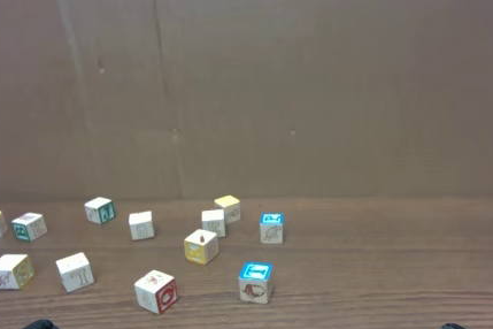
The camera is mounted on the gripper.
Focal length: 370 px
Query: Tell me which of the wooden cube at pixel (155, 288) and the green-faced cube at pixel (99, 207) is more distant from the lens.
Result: the green-faced cube
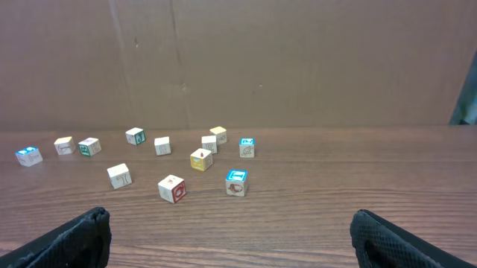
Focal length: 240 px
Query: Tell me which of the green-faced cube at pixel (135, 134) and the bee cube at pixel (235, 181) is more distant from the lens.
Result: the green-faced cube
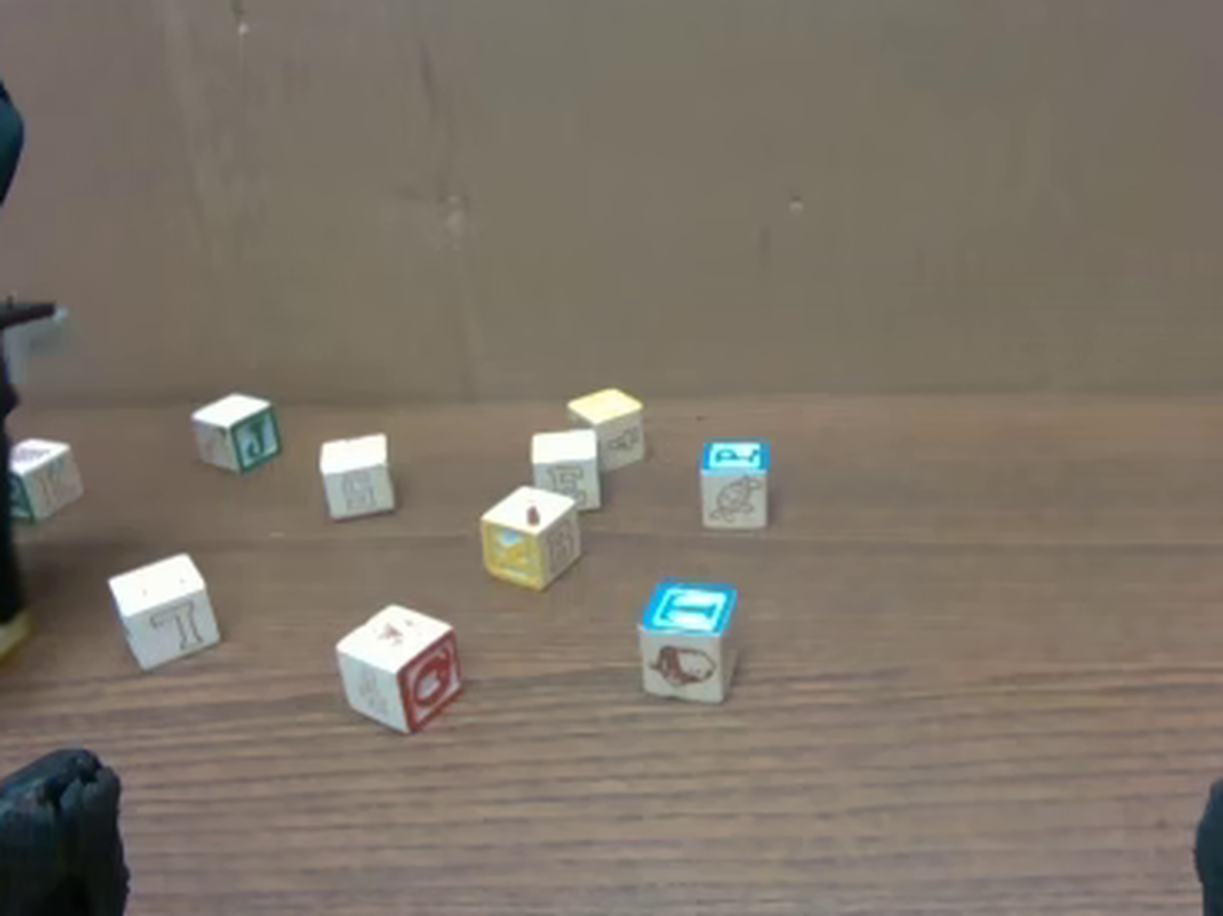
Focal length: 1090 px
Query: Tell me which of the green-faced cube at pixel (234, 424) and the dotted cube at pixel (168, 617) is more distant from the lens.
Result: the green-faced cube
